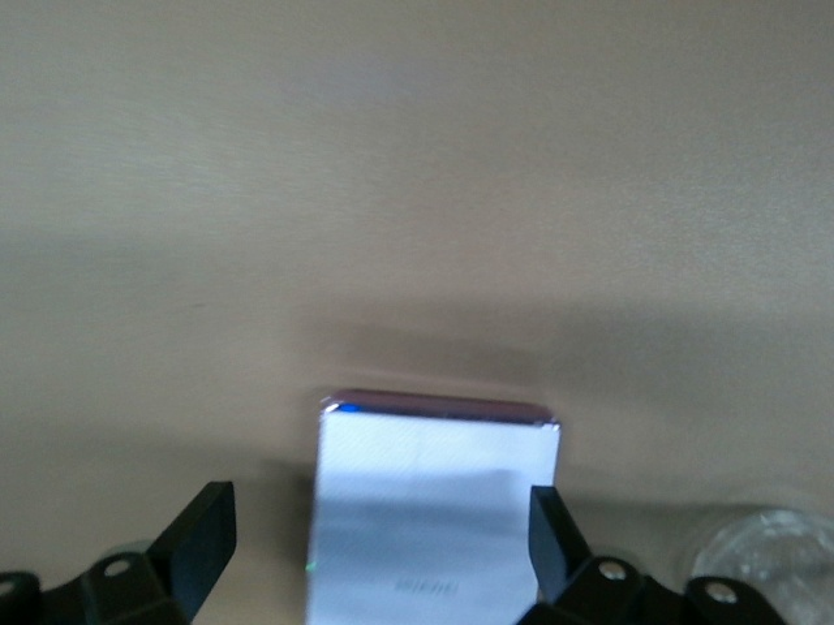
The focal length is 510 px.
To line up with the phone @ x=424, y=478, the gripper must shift right.
